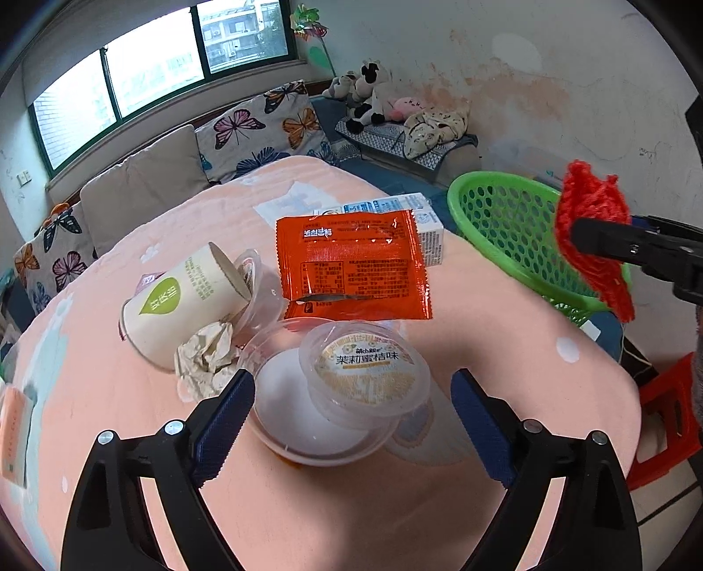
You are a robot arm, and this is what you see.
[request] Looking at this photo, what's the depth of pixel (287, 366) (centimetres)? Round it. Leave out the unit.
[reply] 15
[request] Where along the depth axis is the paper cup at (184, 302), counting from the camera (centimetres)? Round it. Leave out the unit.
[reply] 14
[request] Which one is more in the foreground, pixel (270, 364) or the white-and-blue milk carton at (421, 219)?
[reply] pixel (270, 364)
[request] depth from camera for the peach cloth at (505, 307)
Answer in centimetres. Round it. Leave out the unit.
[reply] 19
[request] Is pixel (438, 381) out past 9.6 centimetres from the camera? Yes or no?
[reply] yes
